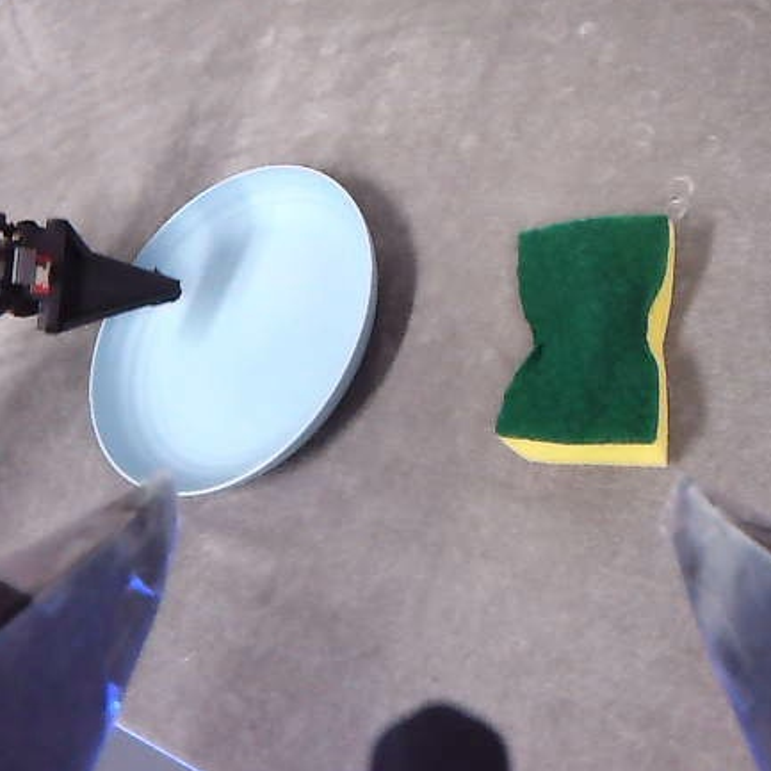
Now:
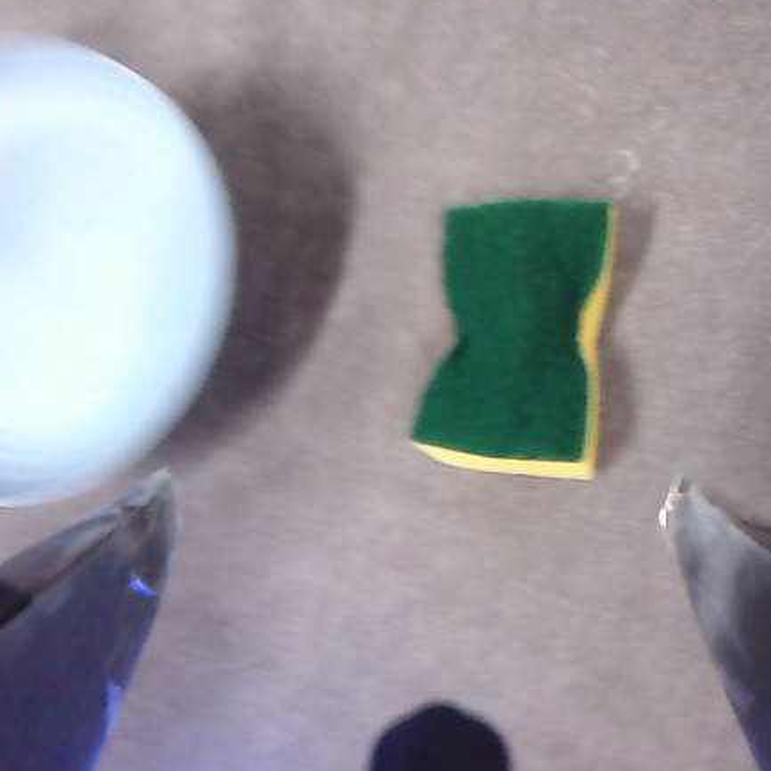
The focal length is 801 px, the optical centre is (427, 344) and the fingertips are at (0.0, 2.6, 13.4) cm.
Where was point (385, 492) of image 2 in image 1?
[475, 492]
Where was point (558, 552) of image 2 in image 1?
[639, 537]
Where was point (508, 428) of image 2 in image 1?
[584, 415]
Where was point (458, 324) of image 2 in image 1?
[534, 332]
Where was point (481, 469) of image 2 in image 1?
[562, 462]
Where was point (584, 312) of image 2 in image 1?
[651, 313]
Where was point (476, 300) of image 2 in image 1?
[549, 307]
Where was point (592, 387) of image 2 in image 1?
[661, 378]
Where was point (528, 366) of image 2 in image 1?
[600, 361]
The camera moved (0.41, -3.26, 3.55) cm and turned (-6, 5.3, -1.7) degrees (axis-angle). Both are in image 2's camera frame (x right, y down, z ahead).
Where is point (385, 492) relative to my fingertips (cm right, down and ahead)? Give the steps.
Same point in image 1: (475, 492)
Lens distortion: small
Without the rotation = (475, 492) rotated by (6, -5.3, 1.7) degrees = (398, 407)
Disparity in y = 407 - 492 = -85 px
Pixels from centre = 407 - 344 = 63 px
Depth = (focal length * move down - pixels from centre * move ahead) / disparity = (801 * (-3.26) - 63 * 3.55) / (-85) = (-2611.26 - 223.65) / (-85) = -2834.91 / (-85) = 33.4 cm
Right of the camera = (x - centre x) * depth / focal length = (385 - 427) * 33.4 / 801 = -1.8 cm
Down from the camera = (y - centre y) * depth / focal length = (492 - 344) * 33.4 / 801 = 6.2 cm
Offset = (right, down, depth) - fingertips = (-1.8, 6.2, 33.4) - (0.0, 2.6, 13.4) = (-1.8, 3.6, 20.0) cm
Between the fingers? no
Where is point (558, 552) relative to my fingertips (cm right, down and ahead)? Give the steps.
Same point in image 1: (639, 537)
Lens distortion: small
Without the rotation = (639, 537) rotated by (6, -5.3, 1.7) degrees = (554, 452)
Disparity in y = 452 - 552 = -100 px
Pixels from centre = 452 - 344 = 108 px
Depth = (focal length * move down - pixels from centre * move ahead) / disparity = (801 * (-3.26) - 108 * 3.55) / (-100) = (-2611.26 - 383.4) / (-100) = -2994.66 / (-100) = 29.9 cm
Right of the camera = (x - centre x) * depth / focal length = (558 - 427) * 29.9 / 801 = 4.9 cm
Down from the camera = (y - centre y) * depth / focal length = (552 - 344) * 29.9 / 801 = 7.8 cm
Offset = (right, down, depth) - fingertips = (4.9, 7.8, 29.9) - (0.0, 2.6, 13.4) = (4.9, 5.2, 16.5) cm
Between the fingers? no
